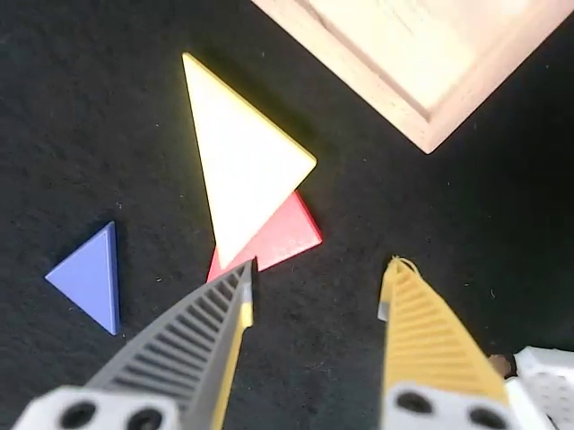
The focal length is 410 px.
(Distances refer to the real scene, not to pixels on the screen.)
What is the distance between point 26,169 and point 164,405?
16.2 centimetres

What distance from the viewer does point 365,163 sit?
0.609 feet

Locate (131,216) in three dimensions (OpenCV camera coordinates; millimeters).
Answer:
(-71, 3, 198)

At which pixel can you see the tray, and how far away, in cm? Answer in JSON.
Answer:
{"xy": [424, 133], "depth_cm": 17.3}

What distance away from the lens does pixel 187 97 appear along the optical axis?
0.174 m

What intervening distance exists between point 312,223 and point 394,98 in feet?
0.212

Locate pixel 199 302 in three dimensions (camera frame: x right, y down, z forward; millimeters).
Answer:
(-20, 24, 106)

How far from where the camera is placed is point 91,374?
0.790ft

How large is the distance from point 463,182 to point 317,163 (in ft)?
0.223

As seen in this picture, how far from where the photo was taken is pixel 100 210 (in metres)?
0.198

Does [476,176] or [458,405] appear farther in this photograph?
[476,176]

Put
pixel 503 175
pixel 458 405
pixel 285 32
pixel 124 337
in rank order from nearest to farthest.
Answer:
pixel 458 405
pixel 285 32
pixel 503 175
pixel 124 337

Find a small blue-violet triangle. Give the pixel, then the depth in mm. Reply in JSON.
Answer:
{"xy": [90, 279], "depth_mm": 205}

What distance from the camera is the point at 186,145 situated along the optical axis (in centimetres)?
18.3

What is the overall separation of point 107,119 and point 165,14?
0.168 ft

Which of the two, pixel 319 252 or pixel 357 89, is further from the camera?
pixel 319 252

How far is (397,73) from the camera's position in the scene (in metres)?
0.169

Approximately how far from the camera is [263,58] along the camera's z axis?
168 mm

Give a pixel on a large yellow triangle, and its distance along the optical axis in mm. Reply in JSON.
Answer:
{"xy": [243, 152], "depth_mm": 170}

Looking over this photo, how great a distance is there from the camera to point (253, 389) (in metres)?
0.243
